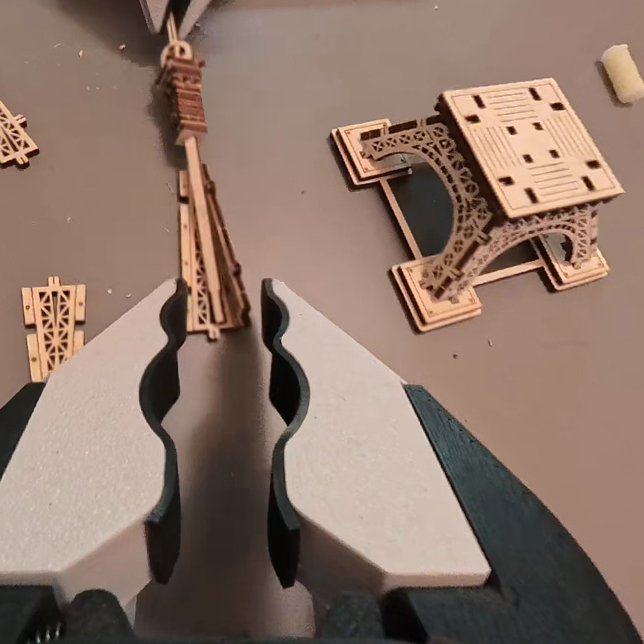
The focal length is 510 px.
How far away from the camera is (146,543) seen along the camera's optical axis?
0.066 m

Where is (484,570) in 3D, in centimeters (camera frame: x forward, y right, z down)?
(6.9, 1.9, 3.1)

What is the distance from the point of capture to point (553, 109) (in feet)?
0.616

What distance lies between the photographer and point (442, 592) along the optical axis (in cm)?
6.5

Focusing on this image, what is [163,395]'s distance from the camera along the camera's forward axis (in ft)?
0.324

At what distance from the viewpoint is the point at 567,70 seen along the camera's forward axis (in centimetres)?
25.8

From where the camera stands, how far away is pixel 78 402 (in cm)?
8.2

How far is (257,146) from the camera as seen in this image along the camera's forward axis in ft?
0.621

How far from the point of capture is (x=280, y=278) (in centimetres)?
17.4

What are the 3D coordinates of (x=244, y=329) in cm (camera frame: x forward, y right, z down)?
(16.3, -2.8, 0.3)

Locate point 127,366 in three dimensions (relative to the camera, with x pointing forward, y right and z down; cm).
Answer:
(9.2, -3.9, 0.9)

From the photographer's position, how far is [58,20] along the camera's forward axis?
17.9 centimetres
